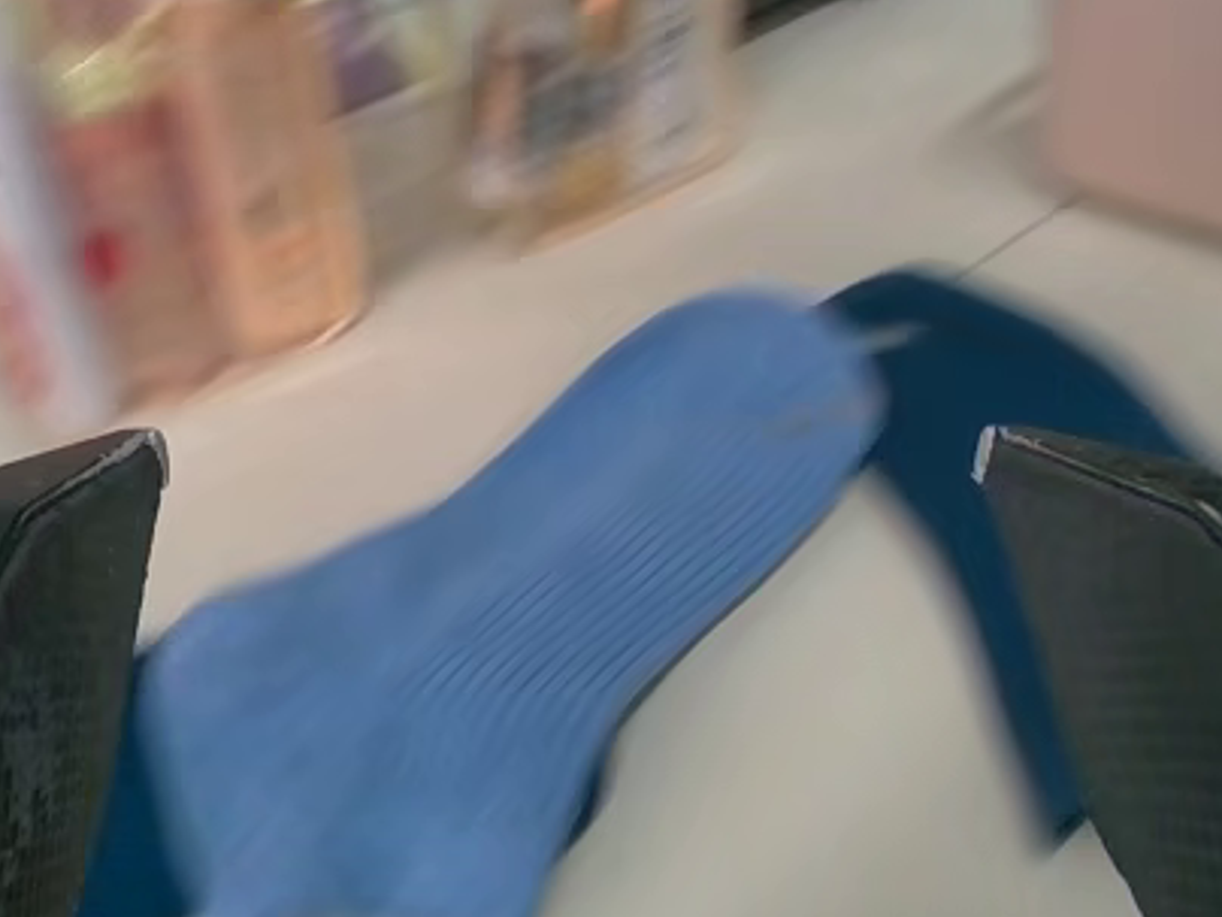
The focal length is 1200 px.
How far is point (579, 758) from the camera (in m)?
0.234
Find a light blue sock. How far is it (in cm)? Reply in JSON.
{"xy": [382, 724], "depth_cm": 24.4}
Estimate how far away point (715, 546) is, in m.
0.284
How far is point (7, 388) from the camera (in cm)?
37.1
